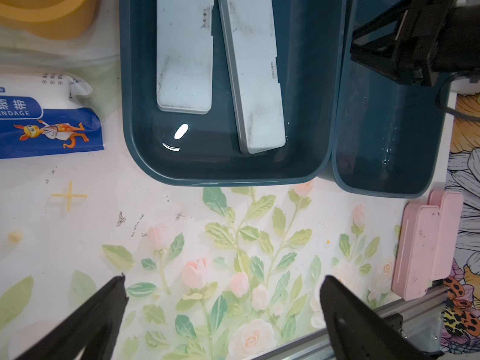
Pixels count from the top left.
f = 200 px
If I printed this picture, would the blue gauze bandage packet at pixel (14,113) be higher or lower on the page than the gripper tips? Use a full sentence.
In the picture, the blue gauze bandage packet at pixel (14,113) appears higher than the gripper tips.

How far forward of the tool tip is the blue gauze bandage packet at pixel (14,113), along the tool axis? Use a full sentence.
Ignoring sideways offset, the blue gauze bandage packet at pixel (14,113) is ahead of the fingertips along the gripper's pointing direction by 11.9 cm.

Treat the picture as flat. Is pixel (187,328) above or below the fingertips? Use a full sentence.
Pixel (187,328) appears below the fingertips in the picture.

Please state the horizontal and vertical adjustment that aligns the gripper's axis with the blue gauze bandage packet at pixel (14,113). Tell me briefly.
It's 18.5 cm left and 5.3 cm up.

